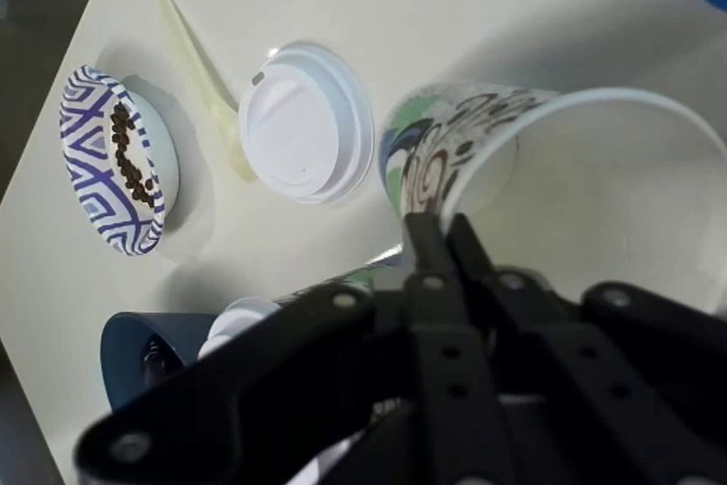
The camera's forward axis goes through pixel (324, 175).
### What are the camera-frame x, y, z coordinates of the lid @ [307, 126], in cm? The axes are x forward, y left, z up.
(34.8, 1.0, 2.8)

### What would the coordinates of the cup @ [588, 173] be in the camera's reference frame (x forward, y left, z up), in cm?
(21.2, -8.8, 0.1)

